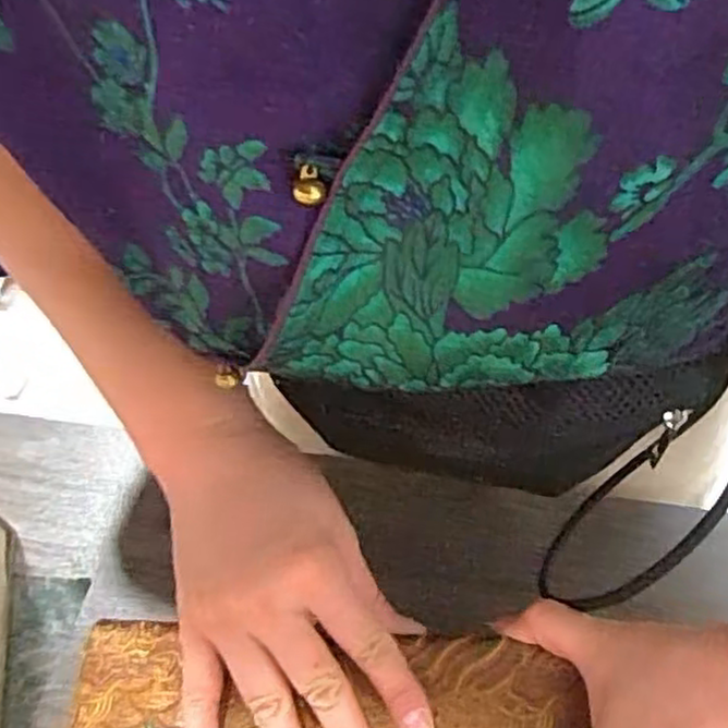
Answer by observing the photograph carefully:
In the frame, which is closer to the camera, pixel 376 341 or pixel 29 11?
pixel 29 11

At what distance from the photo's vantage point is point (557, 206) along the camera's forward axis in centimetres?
20.1

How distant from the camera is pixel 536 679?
1.046 ft

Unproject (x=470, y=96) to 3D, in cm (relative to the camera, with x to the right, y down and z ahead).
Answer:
(2.8, -6.7, 20.4)

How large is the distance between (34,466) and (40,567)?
0.263ft

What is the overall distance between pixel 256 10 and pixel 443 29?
44mm

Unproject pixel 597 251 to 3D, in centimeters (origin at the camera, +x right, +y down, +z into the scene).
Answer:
(6.4, -3.0, 21.3)

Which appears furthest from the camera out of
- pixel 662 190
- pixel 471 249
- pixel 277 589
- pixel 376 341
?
pixel 277 589

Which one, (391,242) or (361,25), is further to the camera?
(391,242)

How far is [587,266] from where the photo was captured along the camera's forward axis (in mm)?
217

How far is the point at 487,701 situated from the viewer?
1.034 ft

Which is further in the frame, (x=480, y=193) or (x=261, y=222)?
(x=261, y=222)

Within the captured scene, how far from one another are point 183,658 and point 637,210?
0.823ft

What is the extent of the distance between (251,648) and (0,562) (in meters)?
0.301

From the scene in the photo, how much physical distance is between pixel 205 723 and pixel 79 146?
0.219 metres

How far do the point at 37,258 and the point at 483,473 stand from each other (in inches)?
9.27

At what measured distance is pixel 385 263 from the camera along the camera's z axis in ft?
0.790

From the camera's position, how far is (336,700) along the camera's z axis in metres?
0.303

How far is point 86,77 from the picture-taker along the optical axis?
0.234 metres

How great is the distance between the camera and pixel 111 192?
0.871 ft

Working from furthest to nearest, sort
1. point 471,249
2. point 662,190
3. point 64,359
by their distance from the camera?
point 64,359, point 471,249, point 662,190

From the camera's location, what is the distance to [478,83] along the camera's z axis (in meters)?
0.201

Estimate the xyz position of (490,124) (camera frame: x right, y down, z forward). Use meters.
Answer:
(0.033, -0.060, 0.203)
